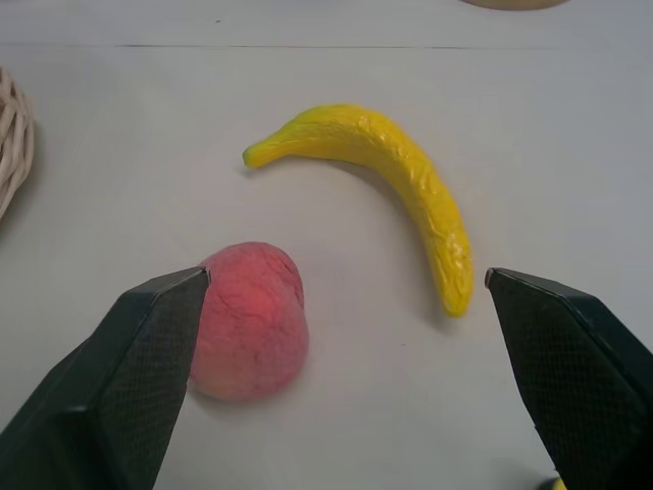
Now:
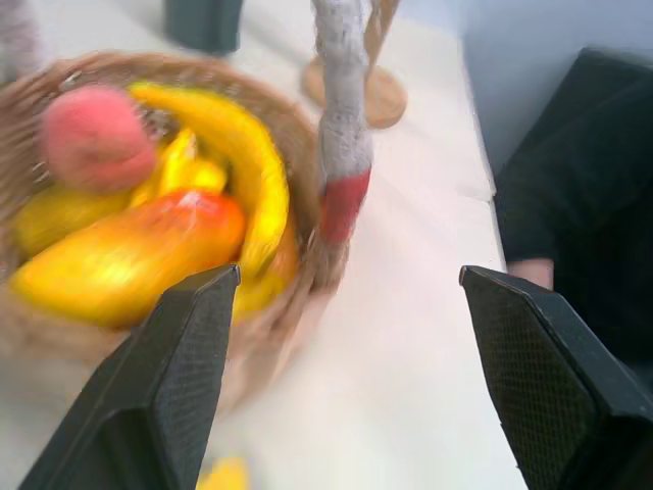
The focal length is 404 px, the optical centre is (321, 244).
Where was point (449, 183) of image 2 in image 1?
out of view
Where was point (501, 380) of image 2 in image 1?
on the gripper
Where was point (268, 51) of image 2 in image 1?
out of view
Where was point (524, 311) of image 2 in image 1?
on the gripper
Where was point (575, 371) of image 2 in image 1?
on the gripper
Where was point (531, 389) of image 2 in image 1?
on the gripper
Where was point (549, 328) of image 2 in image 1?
on the gripper
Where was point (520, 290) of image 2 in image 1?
on the gripper
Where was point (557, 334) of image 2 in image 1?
on the gripper
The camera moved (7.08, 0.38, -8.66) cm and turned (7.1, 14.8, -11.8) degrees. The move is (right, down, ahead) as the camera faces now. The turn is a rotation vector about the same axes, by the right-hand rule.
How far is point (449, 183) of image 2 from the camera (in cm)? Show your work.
Match in image 1: out of view, so can't triangulate
Estimated depth ≈ 41.7 cm
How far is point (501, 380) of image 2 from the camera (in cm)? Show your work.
Match in image 1: it moves with the camera, so can't triangulate
Estimated depth ≈ 8.2 cm
